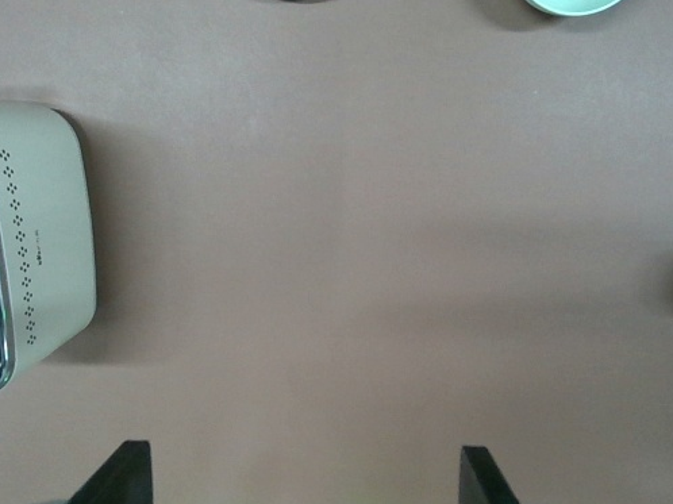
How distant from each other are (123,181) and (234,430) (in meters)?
0.32

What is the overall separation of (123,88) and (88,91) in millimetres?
37

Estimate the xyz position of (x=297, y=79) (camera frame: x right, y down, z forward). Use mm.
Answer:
(-39, -178, 548)

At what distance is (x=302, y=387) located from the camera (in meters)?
0.62

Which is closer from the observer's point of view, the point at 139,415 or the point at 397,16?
the point at 397,16

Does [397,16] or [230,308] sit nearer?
[397,16]

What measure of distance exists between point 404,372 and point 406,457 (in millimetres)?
115

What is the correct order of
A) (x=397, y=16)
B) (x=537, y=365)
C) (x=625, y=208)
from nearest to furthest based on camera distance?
(x=397, y=16), (x=625, y=208), (x=537, y=365)

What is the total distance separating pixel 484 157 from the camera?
22.10 inches

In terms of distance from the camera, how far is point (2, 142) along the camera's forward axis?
425 millimetres

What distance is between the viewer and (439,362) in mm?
610

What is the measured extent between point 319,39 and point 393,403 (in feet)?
1.36

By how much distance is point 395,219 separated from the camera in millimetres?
576

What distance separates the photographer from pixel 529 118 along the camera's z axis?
553mm

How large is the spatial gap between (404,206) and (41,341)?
38.2 cm

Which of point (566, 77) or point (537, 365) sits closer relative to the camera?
point (566, 77)

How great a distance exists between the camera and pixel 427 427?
627 millimetres

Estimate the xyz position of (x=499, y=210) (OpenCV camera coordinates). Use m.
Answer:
(0.178, -0.045, 0.572)

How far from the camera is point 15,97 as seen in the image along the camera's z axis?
1.822 ft

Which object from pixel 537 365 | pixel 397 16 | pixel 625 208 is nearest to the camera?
pixel 397 16

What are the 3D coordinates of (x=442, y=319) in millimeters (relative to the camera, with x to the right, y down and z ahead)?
(122, 78, 599)

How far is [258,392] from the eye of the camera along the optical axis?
62.0 cm

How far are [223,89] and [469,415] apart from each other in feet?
1.53
